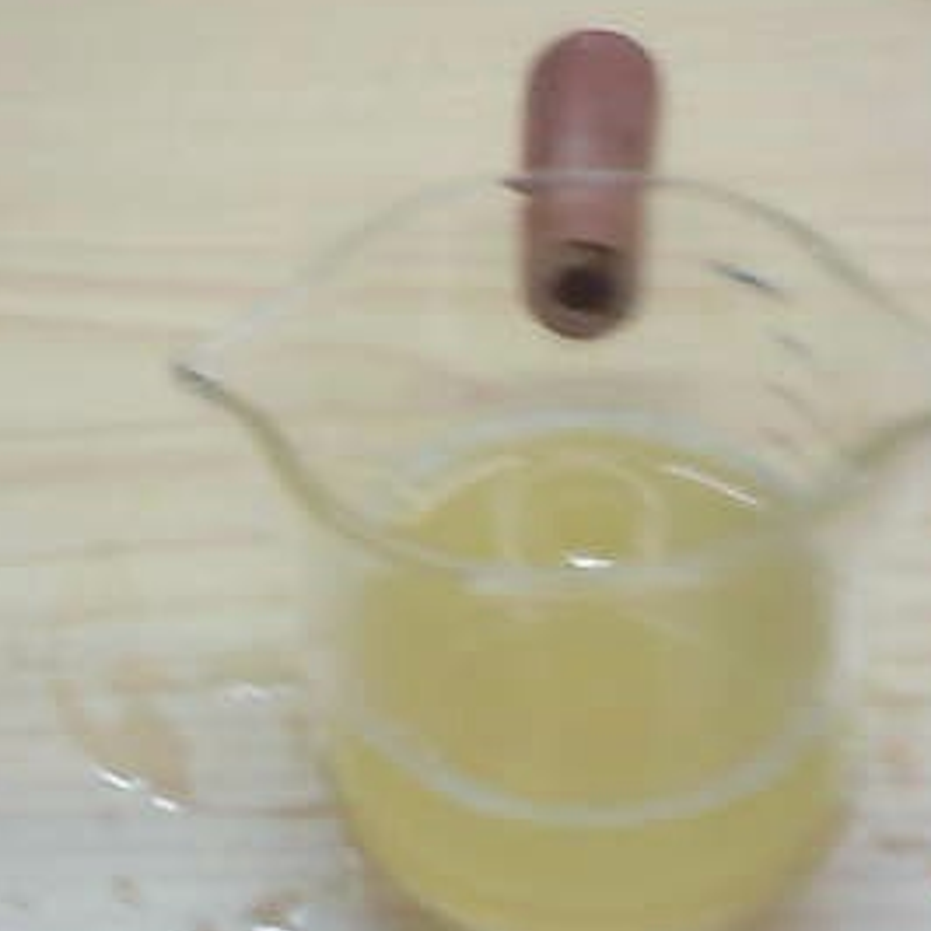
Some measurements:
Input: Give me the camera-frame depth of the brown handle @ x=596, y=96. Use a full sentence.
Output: The brown handle @ x=596, y=96 lies at roughly 20 cm from the camera.
